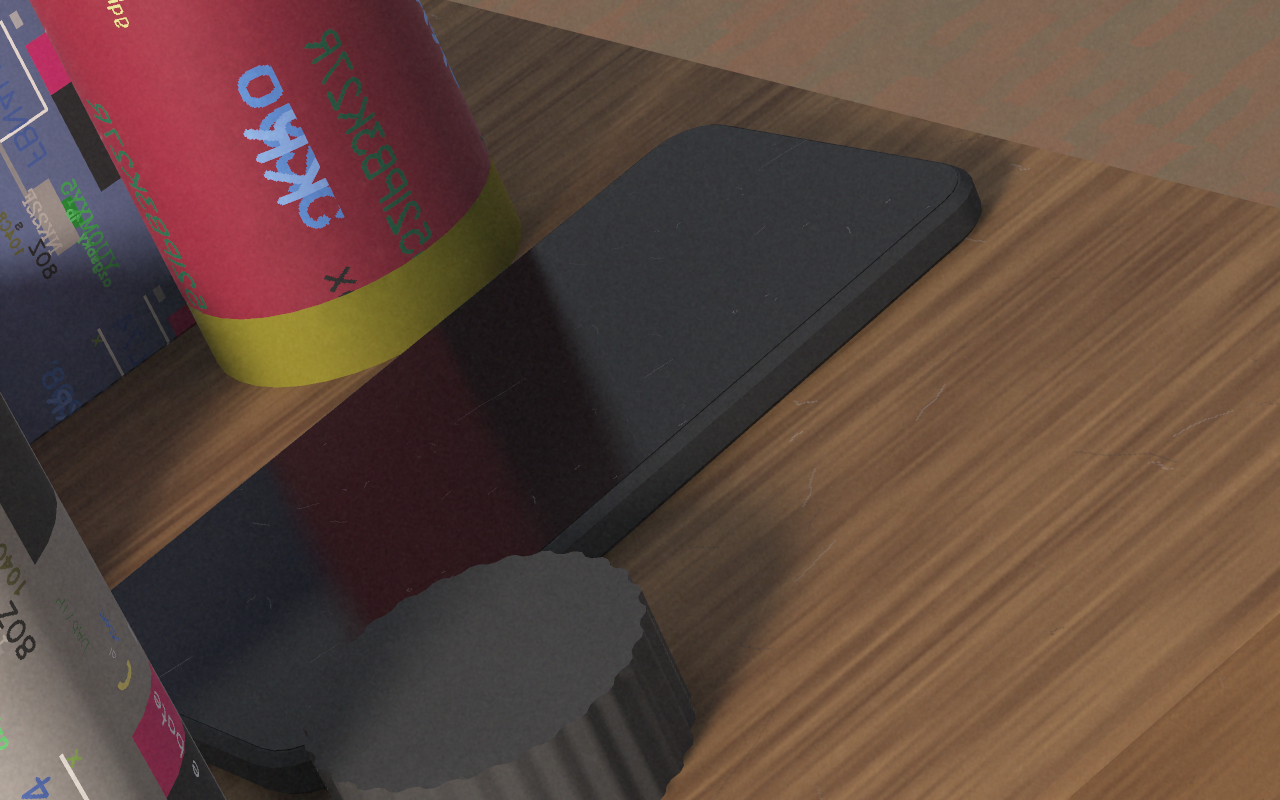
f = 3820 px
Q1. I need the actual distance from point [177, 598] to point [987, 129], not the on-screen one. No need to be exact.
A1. Somewhere around 1.48 meters.

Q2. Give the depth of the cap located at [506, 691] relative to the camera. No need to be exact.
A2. 0.53 meters, roughly.

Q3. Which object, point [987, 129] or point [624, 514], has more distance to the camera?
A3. The more distant is point [987, 129].

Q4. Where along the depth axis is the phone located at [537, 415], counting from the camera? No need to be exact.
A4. 0.62 meters.

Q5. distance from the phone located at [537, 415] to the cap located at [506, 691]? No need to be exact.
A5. 0.09 meters or so.

